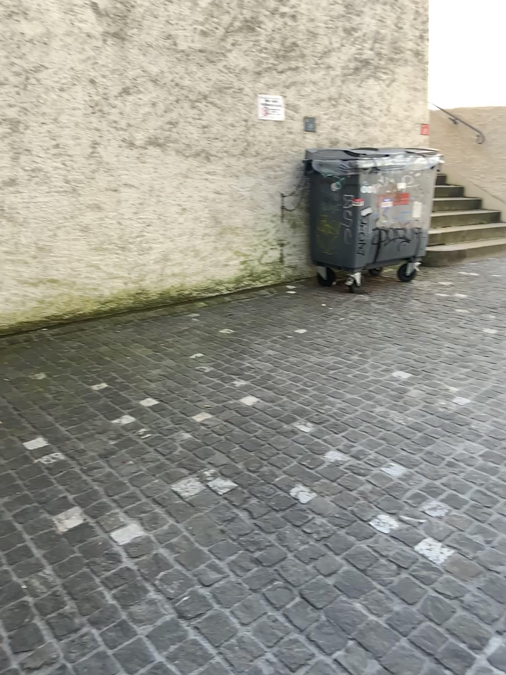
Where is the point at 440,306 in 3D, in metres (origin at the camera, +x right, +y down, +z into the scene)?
(1.65, -0.26, 4.99)

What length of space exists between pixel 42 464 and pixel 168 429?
61 cm

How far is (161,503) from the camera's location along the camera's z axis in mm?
2227

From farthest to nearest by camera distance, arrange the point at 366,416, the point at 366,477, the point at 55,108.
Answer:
the point at 55,108 → the point at 366,416 → the point at 366,477

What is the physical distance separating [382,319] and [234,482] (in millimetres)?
2636

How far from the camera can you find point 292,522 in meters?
2.10

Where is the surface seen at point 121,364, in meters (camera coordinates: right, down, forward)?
(-0.87, 0.18, 3.67)

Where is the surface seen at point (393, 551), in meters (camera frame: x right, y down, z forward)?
(0.48, 0.75, 1.95)

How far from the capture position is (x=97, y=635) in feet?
5.31

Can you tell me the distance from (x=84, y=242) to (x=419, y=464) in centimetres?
314

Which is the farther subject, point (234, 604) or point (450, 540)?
point (450, 540)

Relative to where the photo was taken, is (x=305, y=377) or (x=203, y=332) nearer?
(x=305, y=377)

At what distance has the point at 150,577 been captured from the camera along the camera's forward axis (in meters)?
1.84

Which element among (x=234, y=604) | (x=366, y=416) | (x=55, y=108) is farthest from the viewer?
(x=55, y=108)

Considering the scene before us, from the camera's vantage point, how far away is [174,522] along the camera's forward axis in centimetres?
212

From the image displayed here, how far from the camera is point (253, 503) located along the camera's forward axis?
2217 millimetres

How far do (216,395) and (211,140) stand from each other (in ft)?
8.95

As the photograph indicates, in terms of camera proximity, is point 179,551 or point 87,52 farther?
point 87,52

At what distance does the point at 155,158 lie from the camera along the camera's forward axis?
467cm

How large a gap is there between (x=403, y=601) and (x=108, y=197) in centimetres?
373

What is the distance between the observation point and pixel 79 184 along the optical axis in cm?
434

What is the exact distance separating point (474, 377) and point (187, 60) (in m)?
3.43

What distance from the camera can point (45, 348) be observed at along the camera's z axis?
13.1 ft
